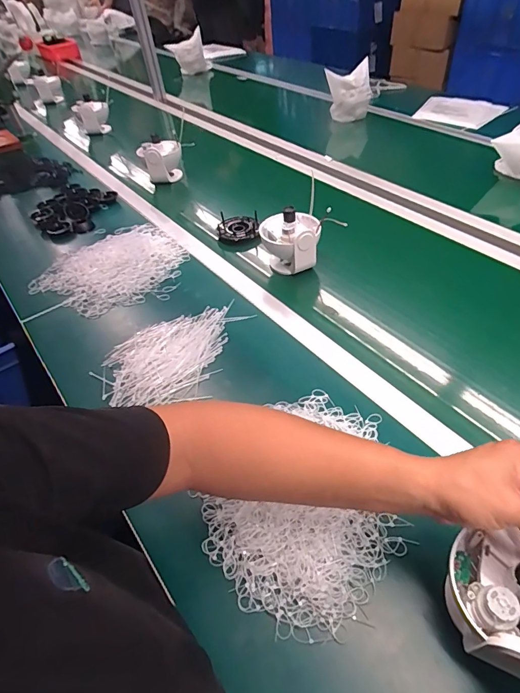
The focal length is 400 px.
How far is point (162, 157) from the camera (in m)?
1.065
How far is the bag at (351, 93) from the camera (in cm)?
137.1
